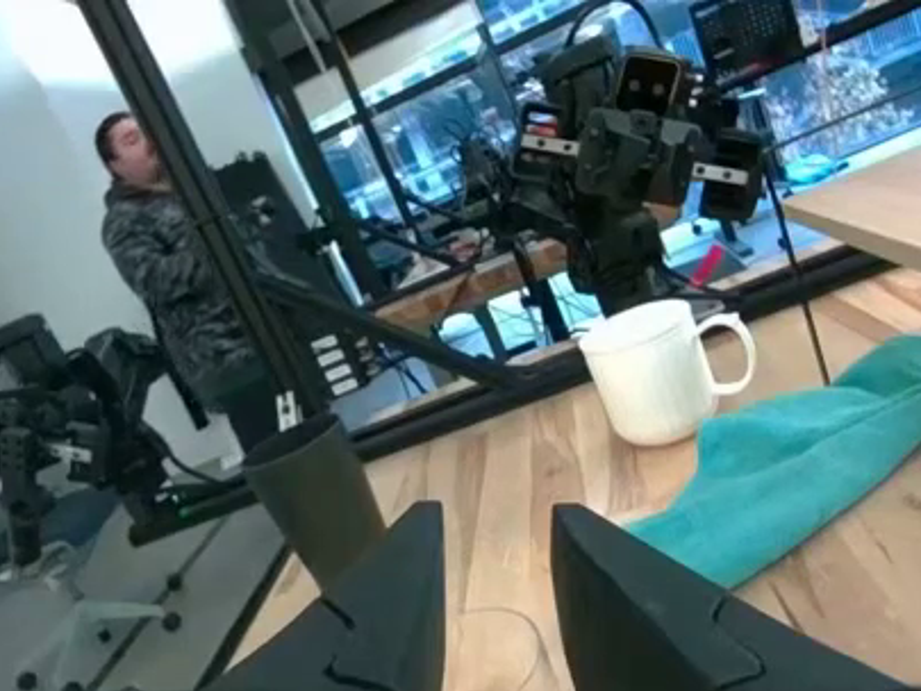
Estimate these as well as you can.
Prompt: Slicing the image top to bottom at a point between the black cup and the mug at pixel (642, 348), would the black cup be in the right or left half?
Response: Left

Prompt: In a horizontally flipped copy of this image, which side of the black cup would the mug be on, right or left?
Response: Left

